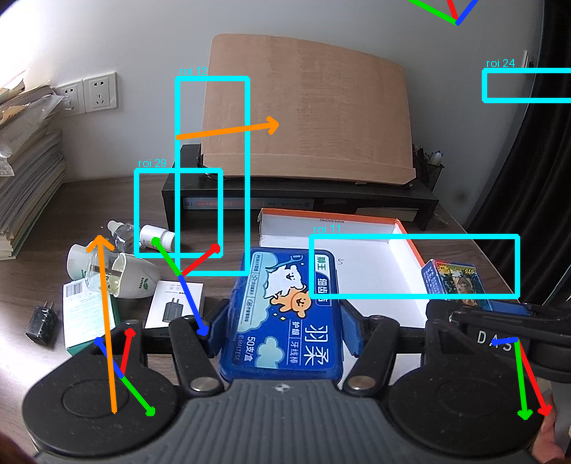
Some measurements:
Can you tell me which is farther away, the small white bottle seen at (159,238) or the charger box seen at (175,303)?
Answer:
small white bottle
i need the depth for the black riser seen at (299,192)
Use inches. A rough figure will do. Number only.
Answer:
15
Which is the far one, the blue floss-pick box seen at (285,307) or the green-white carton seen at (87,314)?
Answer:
green-white carton
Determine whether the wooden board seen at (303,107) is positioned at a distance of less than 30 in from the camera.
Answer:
Yep
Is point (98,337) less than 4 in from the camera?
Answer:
Nope
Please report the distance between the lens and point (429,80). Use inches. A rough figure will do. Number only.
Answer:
18
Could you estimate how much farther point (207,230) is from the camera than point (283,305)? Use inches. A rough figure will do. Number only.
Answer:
11
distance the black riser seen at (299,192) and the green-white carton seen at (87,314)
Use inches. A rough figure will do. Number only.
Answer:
13
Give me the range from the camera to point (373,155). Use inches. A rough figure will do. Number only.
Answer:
17
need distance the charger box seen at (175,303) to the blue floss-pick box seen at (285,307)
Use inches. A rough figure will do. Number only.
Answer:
7
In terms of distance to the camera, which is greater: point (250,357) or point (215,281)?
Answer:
point (215,281)
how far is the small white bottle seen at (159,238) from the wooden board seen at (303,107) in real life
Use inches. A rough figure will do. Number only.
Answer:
12
